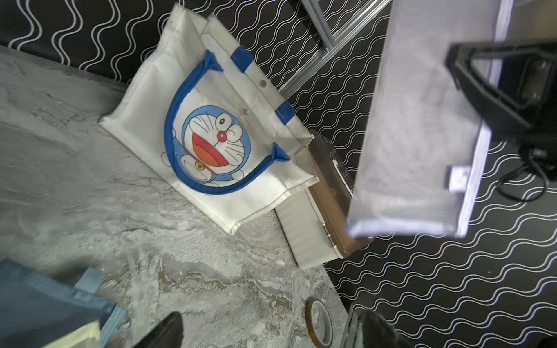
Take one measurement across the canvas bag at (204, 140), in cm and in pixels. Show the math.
Real size ≈ 28.6 cm
Edges: (168, 182), (263, 73)
Apparent size = √((263 - 168)² + (182 - 73)²) = 145 px
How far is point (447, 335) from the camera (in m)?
0.492
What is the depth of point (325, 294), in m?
0.566
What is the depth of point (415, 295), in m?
0.537
